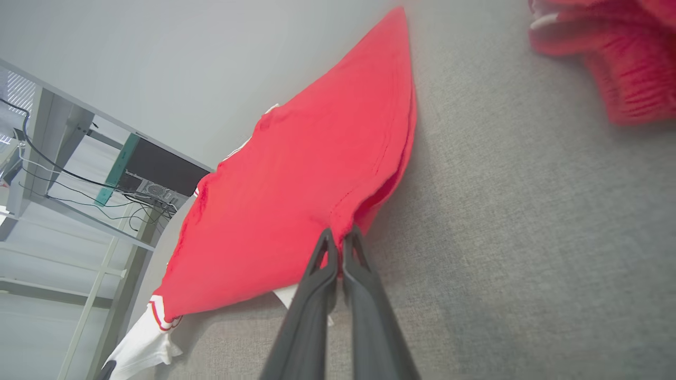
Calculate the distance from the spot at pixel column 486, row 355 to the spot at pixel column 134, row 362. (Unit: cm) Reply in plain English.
The direct distance between the spot at pixel column 486, row 355 and the spot at pixel column 134, row 362 works out to 37.1 centimeters.
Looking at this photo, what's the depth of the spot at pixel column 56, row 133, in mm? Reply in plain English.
Looking through the camera, the spot at pixel column 56, row 133 is about 833 millimeters away.
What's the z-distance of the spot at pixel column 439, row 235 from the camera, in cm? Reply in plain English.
In camera coordinates, the spot at pixel column 439, row 235 has a depth of 14.9 centimeters.
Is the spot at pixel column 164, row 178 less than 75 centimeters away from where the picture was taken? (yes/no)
No.
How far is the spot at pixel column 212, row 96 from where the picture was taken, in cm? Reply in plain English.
From the viewpoint of this photo, the spot at pixel column 212, row 96 is 70.5 centimeters away.
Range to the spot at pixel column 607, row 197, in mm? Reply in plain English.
From the viewpoint of this photo, the spot at pixel column 607, row 197 is 109 millimeters away.
